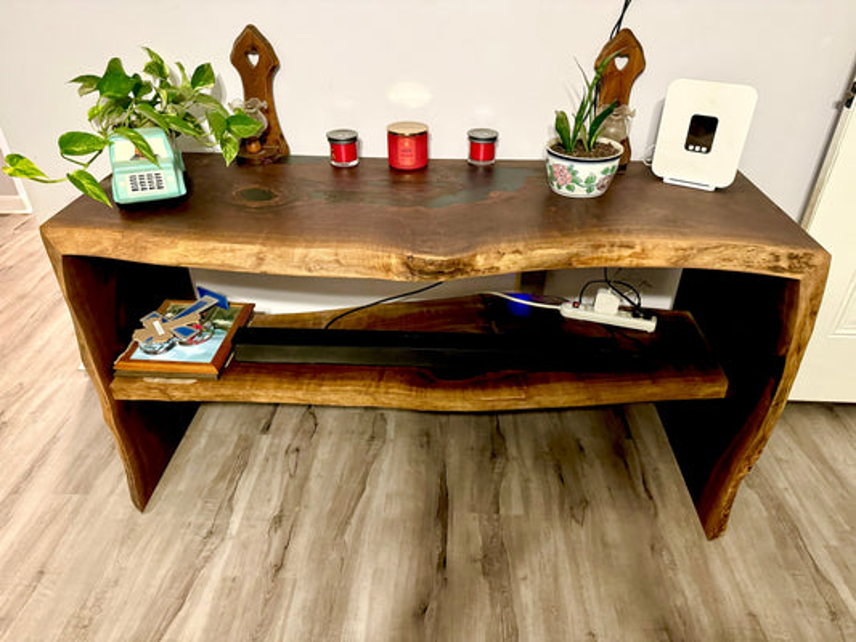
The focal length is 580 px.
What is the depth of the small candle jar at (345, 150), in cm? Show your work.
Edges: (343, 128), (343, 167)
Real span ≈ 8.7 cm
Span in the image = 167 − 128 = 39 px
Distance = focal length × real span ÷ span in the image = 580 × 8.7 ÷ 39 = 129.4 cm
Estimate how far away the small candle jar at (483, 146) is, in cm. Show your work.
Edges: (482, 128), (482, 165)
Real span ≈ 8.6 cm
Span in the image = 165 − 128 = 37 px
Distance = focal length × real span ÷ span in the image = 580 × 8.6 ÷ 37 = 134.8 cm
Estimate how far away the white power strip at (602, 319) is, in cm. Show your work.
Edges: (560, 307), (656, 324)
Real span ≈ 23.0 cm
Span in the image = √((656 − 560)² + (324 − 307)²) = 97 px
Distance = focal length × real span ÷ span in the image = 580 × 23.0 ÷ 97 = 137.5 cm
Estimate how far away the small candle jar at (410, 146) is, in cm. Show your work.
Edges: (407, 121), (407, 171)
Real span ≈ 11.1 cm
Span in the image = 171 − 121 = 50 px
Distance = focal length × real span ÷ span in the image = 580 × 11.1 ÷ 50 = 128.8 cm
